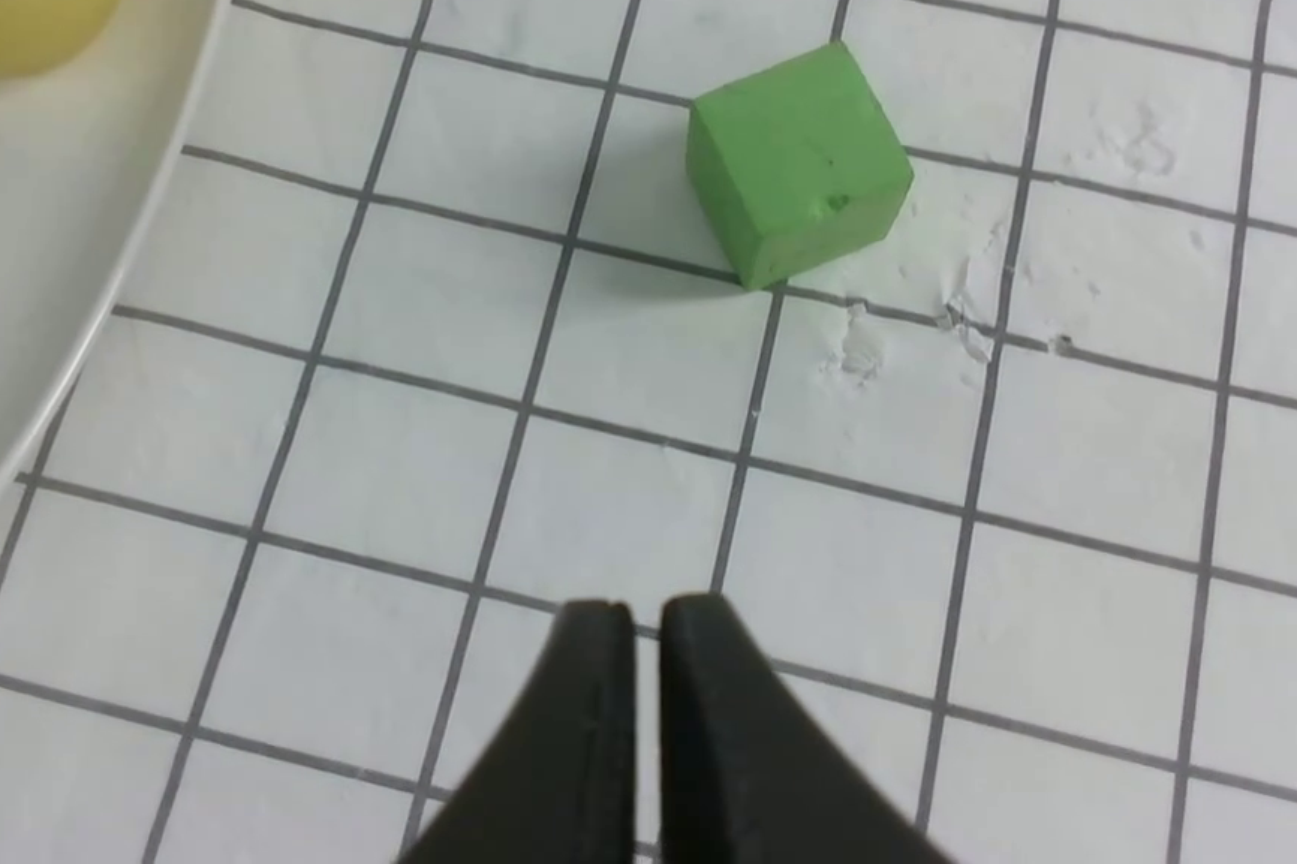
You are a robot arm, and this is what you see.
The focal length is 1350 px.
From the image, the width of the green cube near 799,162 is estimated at 4.5 cm.
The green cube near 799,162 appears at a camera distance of 27.7 cm.
